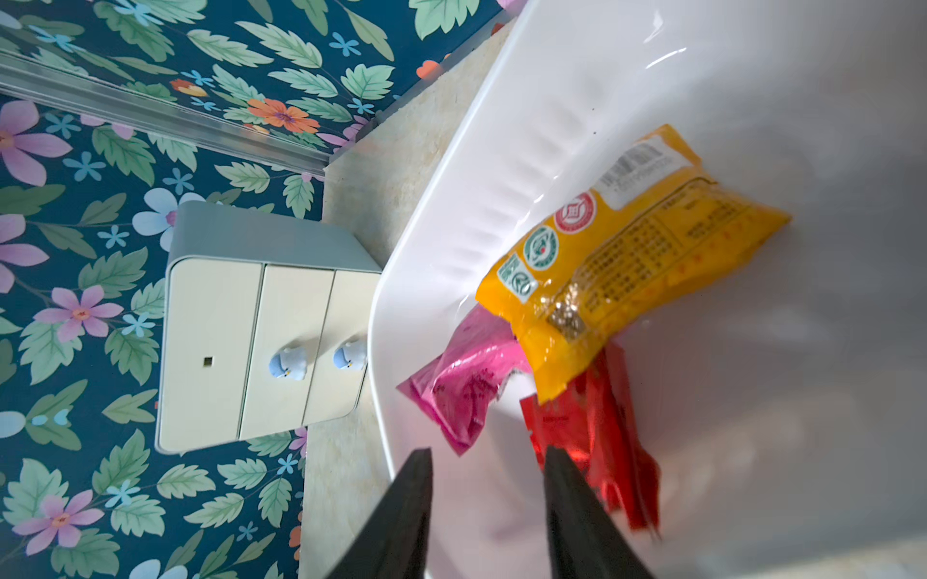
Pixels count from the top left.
Query: If the column index for the magenta pink packet at [455, 387] were accidentally copied from the shiny red foil packet at [606, 439], would it be too large or too small, with columns numbered left to right?
Result: too large
Query: Once the picture is rotated 180 degrees, which would have the larger top-origin y pixel value, the yellow packet at [658, 232] or the shiny red foil packet at [606, 439]?
Result: the yellow packet
Query: If you walked around to the far side and faced the camera, would the magenta pink packet at [455, 387] be on your left or right relative to the yellow packet at [658, 232]?
Result: right
Query: Rebuilding this photo as paper cutout layers, should the magenta pink packet at [455, 387] be placed in front of the shiny red foil packet at [606, 439]?
Result: no
Query: Looking from the bottom of the picture upward, is the yellow packet at [658, 232] seen later than the magenta pink packet at [455, 387]?
Result: yes
Query: If someone said the magenta pink packet at [455, 387] is nearer the camera than the yellow packet at [658, 232], would they be right or wrong?
Result: wrong
